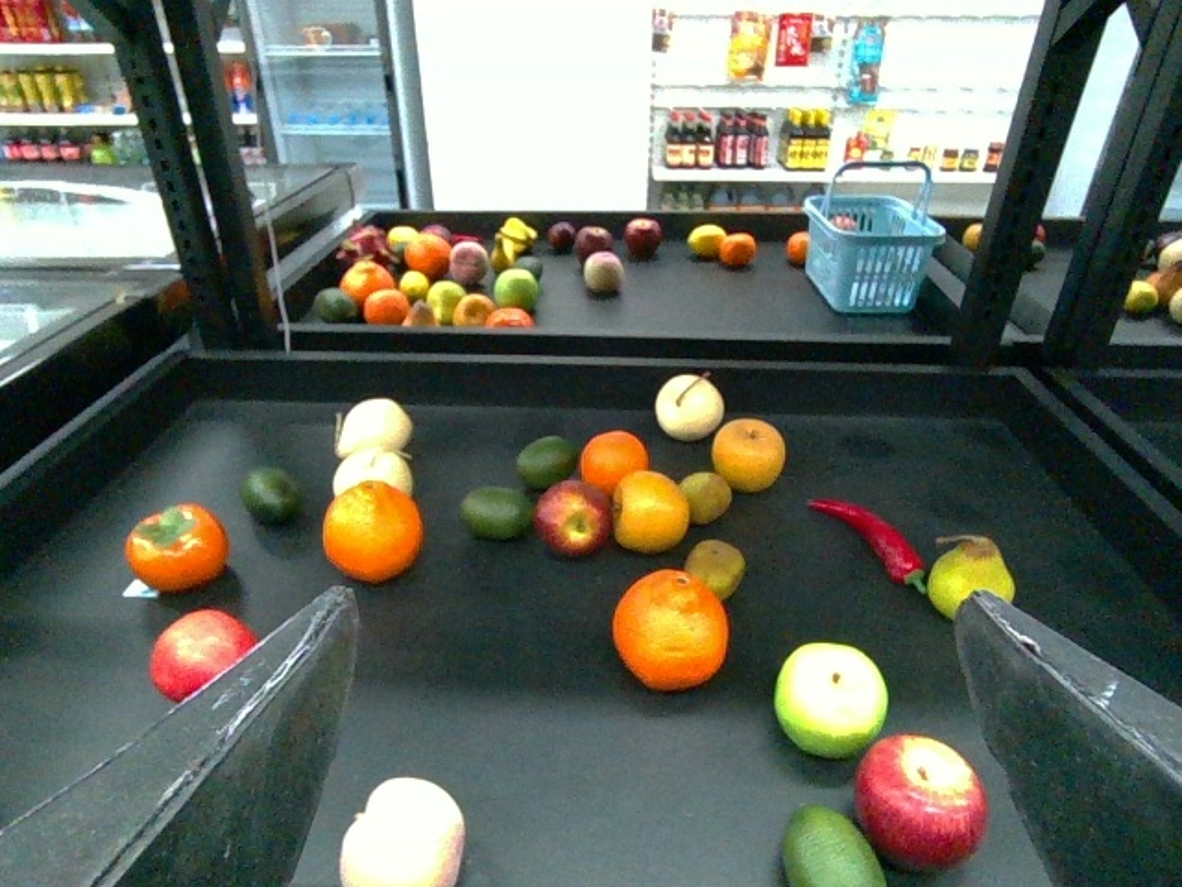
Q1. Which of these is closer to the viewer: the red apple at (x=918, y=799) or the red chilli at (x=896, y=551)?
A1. red apple

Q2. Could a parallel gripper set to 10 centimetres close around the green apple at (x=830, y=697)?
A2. yes

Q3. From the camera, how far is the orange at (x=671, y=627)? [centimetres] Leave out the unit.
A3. 58.5

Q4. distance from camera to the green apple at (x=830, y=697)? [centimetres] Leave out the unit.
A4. 54.6

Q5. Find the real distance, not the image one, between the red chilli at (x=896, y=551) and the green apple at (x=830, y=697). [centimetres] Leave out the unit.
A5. 25.6

